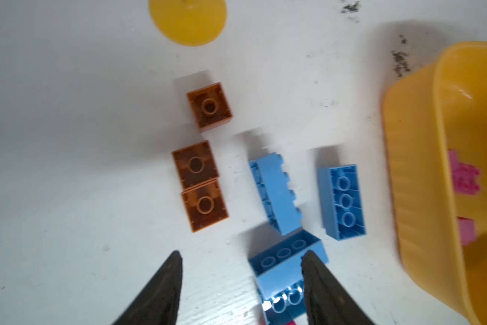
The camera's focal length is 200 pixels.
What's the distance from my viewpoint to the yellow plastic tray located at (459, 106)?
258 mm

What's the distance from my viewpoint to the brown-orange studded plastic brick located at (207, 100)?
177 mm

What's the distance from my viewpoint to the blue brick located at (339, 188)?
194 mm

